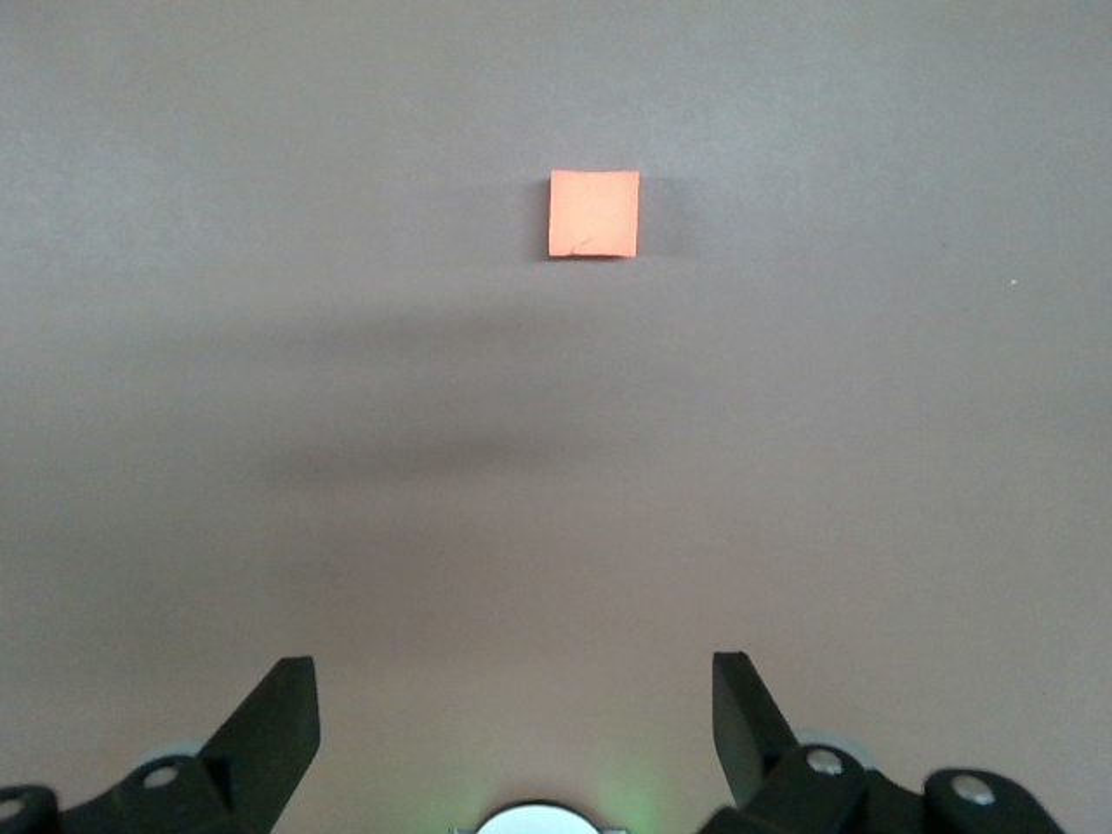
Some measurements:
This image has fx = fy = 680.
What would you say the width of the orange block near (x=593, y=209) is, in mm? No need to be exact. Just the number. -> 64
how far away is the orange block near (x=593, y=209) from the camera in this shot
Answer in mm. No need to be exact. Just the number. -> 506
